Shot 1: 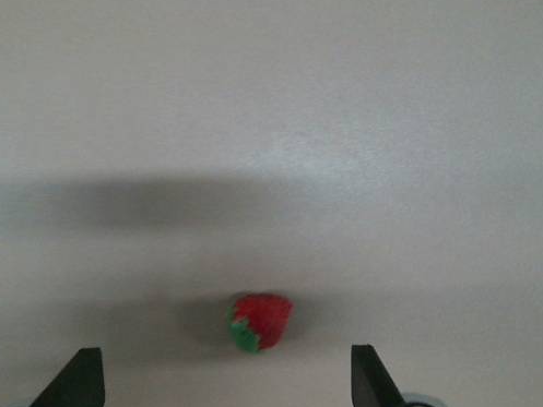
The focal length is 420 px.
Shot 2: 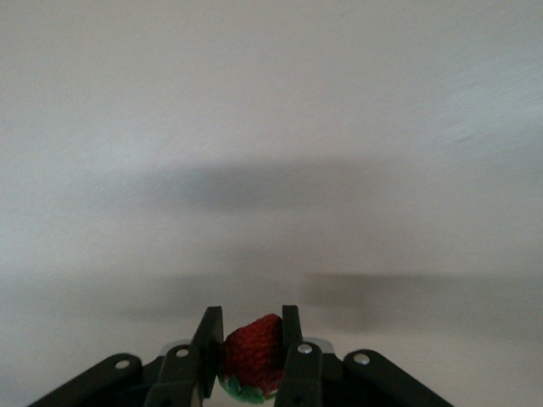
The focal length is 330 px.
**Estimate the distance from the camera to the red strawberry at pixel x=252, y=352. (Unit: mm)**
134

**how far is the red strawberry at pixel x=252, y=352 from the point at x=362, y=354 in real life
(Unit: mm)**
46

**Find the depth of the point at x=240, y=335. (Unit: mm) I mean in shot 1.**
215

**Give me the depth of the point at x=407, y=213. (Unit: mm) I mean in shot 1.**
240

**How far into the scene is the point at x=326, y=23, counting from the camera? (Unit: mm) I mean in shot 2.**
179

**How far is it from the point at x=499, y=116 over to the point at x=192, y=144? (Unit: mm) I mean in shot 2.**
172

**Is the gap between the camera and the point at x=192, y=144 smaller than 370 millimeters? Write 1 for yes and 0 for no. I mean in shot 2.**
1

